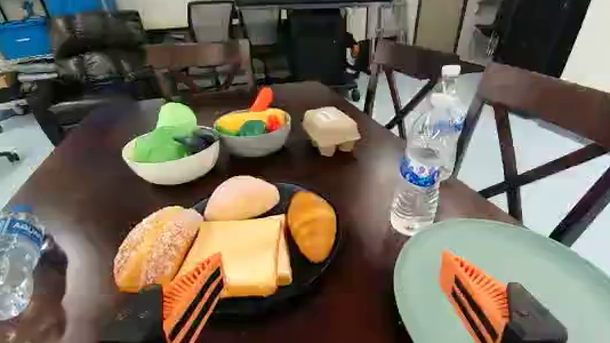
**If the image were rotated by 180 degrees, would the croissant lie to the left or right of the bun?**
Left.

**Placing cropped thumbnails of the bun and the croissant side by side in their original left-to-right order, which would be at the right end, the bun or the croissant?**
The croissant.

